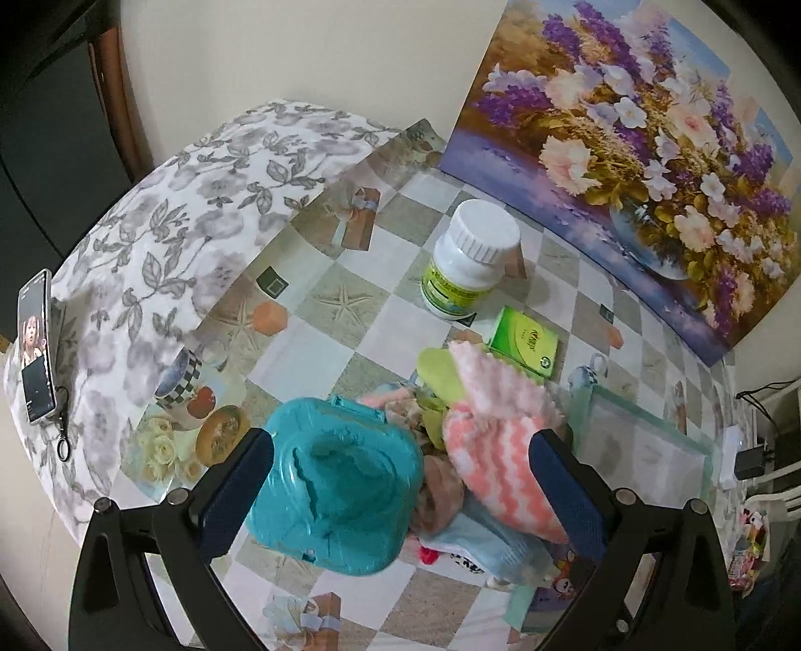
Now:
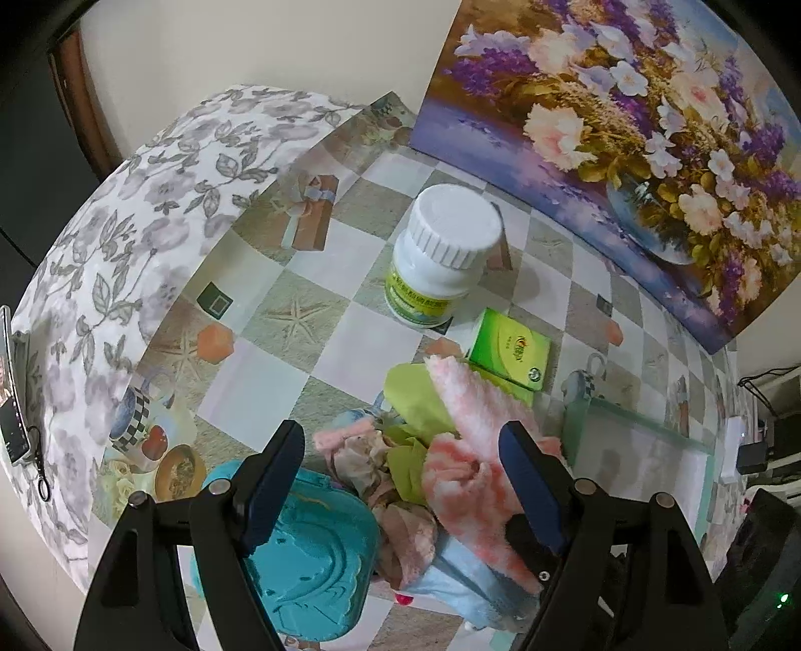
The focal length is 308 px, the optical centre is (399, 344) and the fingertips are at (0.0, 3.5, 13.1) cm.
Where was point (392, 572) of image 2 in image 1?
[426, 515]
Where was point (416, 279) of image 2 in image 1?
[453, 272]
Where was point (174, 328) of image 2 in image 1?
[233, 301]
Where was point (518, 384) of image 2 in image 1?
[531, 370]
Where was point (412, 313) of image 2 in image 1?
[446, 304]
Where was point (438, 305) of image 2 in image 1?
[468, 296]
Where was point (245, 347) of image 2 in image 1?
[296, 324]
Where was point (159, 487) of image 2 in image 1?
[200, 444]
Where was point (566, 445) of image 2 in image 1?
[573, 428]
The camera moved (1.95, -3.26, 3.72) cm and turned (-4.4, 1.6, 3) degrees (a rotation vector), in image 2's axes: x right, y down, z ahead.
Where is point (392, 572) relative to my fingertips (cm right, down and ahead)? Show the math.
Same point in image 1: (426, 515)
Lens distortion: too large to triangulate
Depth by eye ≈ 12.5 cm
Right of the camera ≈ -0.3 cm
Down from the camera ≈ 11.6 cm
From the fingertips = (right, down, depth) - fingertips = (-0.3, 11.6, 12.5) - (0.0, 3.5, 13.1) = (-0.3, 8.1, -0.6) cm
Between the fingers? no
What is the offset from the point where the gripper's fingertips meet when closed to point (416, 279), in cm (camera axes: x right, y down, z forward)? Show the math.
Same point in image 1: (453, 272)
Lens distortion: small
With the camera's turn undone = (453, 272) rotated by (4.4, -1.6, -3) degrees = (441, 244)
Shift in y = 244 - 279 = -35 px
Pixels from centre = 244 - 344 = -100 px
Depth = (focal length · move down - pixels from centre · move ahead) / shift = (308 · (-3.26) - (-100) · 3.72) / (-35) = (-1004.08 - (-372)) / (-35) = -632.08 / (-35) = 18.1 cm
Right of the camera = (x - centre x) · depth / focal length = (416 - 399) · 18.1 / 308 = 1.0 cm
Down from the camera = (y - centre y) · depth / focal length = (279 - 344) · 18.1 / 308 = -3.8 cm
From the fingertips = (right, down, depth) - fingertips = (1.0, -3.8, 18.1) - (0.0, 3.5, 13.1) = (1.0, -7.3, 5.0) cm
Between the fingers? no
